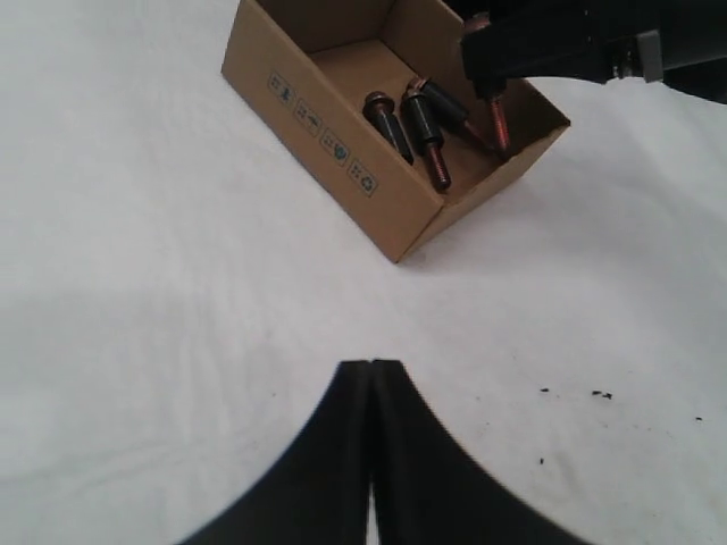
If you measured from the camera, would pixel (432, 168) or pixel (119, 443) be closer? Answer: pixel (119, 443)
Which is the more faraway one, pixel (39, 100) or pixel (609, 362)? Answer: pixel (609, 362)
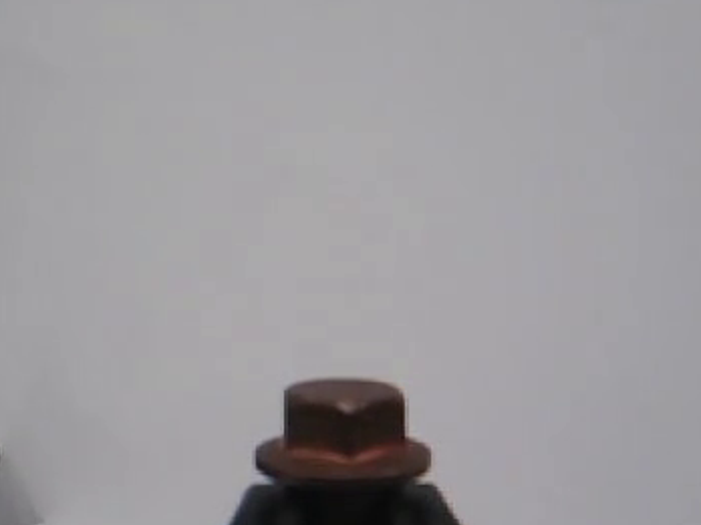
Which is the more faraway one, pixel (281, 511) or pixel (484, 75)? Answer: pixel (484, 75)
